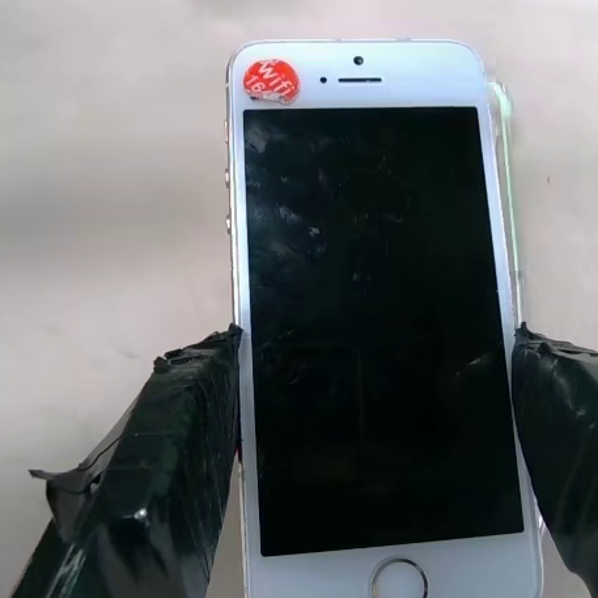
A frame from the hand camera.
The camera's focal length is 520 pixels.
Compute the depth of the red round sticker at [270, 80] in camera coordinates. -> Looks like 10.8 centimetres.
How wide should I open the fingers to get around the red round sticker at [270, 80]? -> 1.2 centimetres, roughly.
